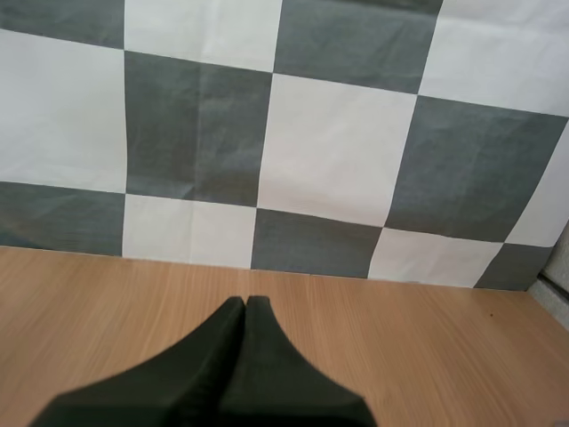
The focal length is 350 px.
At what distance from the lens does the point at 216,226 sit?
42.4 cm

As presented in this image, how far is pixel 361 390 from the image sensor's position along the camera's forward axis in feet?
1.008

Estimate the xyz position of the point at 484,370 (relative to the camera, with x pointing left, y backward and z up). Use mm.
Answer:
(-203, -350, -157)

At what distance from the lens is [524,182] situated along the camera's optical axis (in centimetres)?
39.6

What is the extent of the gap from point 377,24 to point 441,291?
335mm

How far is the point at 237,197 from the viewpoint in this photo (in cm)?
41.4

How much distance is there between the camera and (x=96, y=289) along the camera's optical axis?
14.28 inches

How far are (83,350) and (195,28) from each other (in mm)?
325

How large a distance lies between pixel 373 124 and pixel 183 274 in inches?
10.95

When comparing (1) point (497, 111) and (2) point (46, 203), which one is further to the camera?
(2) point (46, 203)

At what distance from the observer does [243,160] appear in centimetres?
39.8

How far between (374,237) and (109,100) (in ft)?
1.124

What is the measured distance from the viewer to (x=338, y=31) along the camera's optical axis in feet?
1.143

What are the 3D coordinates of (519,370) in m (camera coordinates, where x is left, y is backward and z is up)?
(-0.244, -0.357, -0.161)

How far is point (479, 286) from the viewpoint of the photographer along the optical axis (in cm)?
47.2

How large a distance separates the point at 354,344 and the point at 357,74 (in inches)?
11.12

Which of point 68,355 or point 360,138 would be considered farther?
point 360,138

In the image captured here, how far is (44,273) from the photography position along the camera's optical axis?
370 millimetres

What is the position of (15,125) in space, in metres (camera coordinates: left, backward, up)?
(0.293, -0.369, 0.099)

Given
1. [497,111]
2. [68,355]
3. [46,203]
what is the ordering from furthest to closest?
[46,203], [497,111], [68,355]

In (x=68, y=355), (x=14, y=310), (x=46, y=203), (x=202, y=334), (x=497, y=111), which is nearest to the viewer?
(x=202, y=334)

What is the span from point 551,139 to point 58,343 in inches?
21.03

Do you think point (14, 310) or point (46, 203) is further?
point (46, 203)
